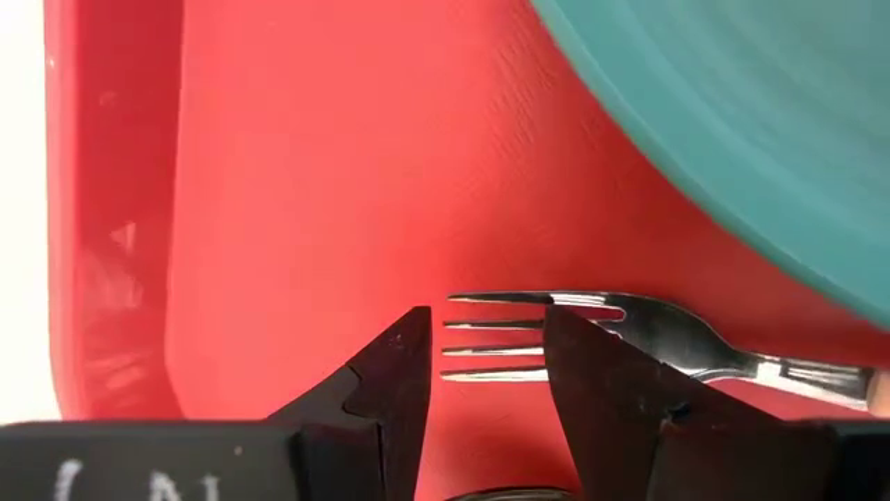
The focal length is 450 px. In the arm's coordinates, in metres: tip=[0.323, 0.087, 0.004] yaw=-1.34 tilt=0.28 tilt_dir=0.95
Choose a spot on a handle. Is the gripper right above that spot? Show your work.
Handle: pixel (832, 383)
Spot straight below the gripper: (492, 327)
Gap right in the picture ~ 0.076 m
Gap up in the picture ~ -0.010 m
Picture right, in the arm's axes = (cos(yaw), sin(yaw)) = (cos(-1.34), sin(-1.34)) = (0.229, -0.973)
Picture up, in the arm's axes = (-sin(yaw), cos(yaw)) = (0.973, 0.229)
Move = gap right * picture right + gap up * picture up = 0.076 * (0.229, -0.973) + (-0.010) * (0.973, 0.229) = (0.008, -0.076) m
Goal = tip + move = (0.323, 0.087) + (0.008, -0.076) = (0.331, 0.011) m
Length of the move = sqrt(0.008**2 + (-0.076)**2) = 0.076 m
Lined up (within 0.02 m)? 0.076 >= 0.02, so no
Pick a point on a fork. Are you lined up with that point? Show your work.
Fork: pixel (657, 326)
Spot straight below the gripper: (492, 327)
Gap right in the picture ~ 0.039 m
Gap up in the picture ~ 0.002 m
Picture right, in the arm's axes = (cos(yaw), sin(yaw)) = (cos(-1.34), sin(-1.34)) = (0.229, -0.973)
Picture up, in the arm's axes = (-sin(yaw), cos(yaw)) = (0.973, 0.229)
Move = gap right * picture right + gap up * picture up = 0.039 * (0.229, -0.973) + 0.002 * (0.973, 0.229) = (0.011, -0.037) m
Goal = tip + move = (0.323, 0.087) + (0.011, -0.037) = (0.334, 0.050) m
Length of the move = sqrt(0.011**2 + (-0.037)**2) = 0.039 m
Lined up (within 0.02 m)? 0.039 >= 0.02, so no
